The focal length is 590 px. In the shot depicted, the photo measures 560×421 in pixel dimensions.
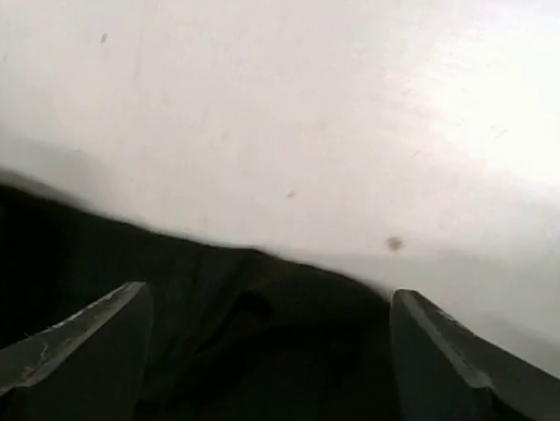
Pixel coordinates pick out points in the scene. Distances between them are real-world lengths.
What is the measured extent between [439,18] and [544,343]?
5.32 inches

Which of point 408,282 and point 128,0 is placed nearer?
point 408,282

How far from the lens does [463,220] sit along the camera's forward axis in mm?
234

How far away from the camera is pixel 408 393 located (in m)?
0.129

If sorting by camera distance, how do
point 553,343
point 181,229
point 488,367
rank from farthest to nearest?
point 181,229 > point 553,343 > point 488,367

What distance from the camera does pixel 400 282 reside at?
246 millimetres

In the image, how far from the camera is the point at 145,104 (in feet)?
1.054

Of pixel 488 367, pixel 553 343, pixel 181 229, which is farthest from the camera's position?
pixel 181 229

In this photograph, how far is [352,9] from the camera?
0.260 metres

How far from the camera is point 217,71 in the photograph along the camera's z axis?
0.976ft

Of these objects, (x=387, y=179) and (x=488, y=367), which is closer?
(x=488, y=367)

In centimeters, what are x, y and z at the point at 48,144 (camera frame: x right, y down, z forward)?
(-14.1, -4.0, 36.1)

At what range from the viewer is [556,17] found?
21.8 cm

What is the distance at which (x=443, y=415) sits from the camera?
3.89 inches

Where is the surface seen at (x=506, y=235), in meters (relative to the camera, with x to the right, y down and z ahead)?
(0.088, 0.010, 0.225)

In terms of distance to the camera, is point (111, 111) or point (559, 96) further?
point (111, 111)

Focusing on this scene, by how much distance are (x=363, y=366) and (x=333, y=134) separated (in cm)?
10.2

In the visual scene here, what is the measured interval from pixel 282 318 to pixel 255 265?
35 millimetres

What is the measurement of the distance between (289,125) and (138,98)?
0.097 metres

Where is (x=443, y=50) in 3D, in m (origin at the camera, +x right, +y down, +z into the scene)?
(0.067, -0.065, 0.239)

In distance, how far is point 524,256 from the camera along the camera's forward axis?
0.221 meters

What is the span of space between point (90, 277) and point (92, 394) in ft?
0.711

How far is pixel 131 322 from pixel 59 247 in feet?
0.701
